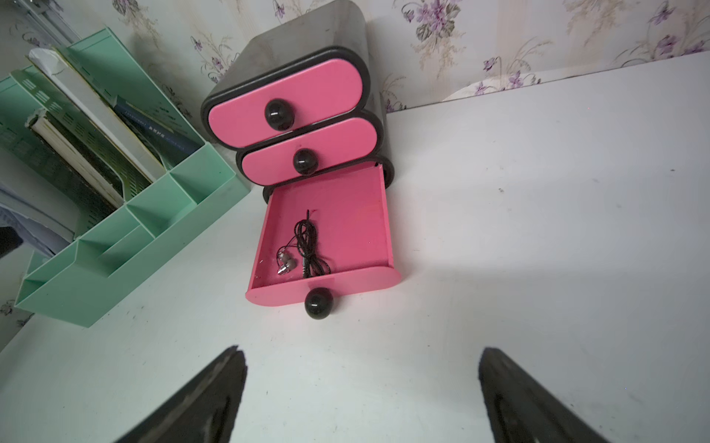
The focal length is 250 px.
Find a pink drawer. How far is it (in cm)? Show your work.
Pixel: (346, 140)
Edges: (244, 174), (376, 130)
Span in pixels = √((376 - 244)² + (174 - 130)²) = 139 px
Real span ≈ 18.1 cm
Distance = focal length × real span / span in pixels = 250 × 18.1 / 139 = 32.6 cm
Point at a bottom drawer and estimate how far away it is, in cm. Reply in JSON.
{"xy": [344, 199], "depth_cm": 36.5}
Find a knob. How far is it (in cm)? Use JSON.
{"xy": [279, 111], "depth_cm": 25.5}
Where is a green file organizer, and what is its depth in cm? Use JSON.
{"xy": [75, 285], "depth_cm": 36.8}
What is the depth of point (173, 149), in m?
0.530
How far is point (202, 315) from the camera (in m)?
0.340
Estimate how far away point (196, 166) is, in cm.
46.4
